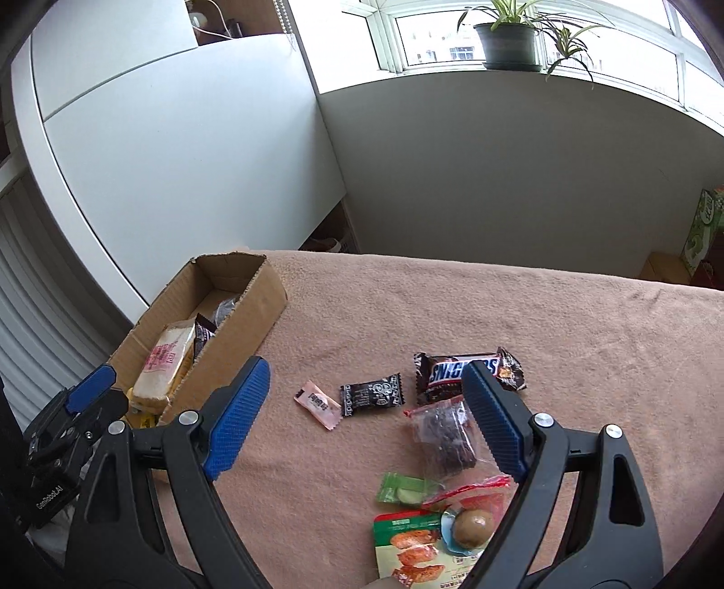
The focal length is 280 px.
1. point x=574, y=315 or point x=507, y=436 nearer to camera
Point x=507, y=436.
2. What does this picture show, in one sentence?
It shows robot grippers in front of a cloth-covered surface with assorted packaged snacks and an open cardboard box.
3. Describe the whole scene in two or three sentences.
Several packaged snacks lie on a pinkish, fuzzy cloth, with an open cardboard box of more items on the left. Dark gripper arms with blue pads reach in from the bottom of the view. Behind the cloth are a plain grey wall, white curved panels and a window with a potted plant on its sill.
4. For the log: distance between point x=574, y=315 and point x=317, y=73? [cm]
77.3 cm.
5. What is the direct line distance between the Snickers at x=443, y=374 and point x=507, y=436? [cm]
12.6 cm.
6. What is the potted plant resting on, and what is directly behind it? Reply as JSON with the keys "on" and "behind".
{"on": "window sill", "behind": "window"}
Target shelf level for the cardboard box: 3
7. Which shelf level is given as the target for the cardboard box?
The target shelf level for the cardboard box is 3.
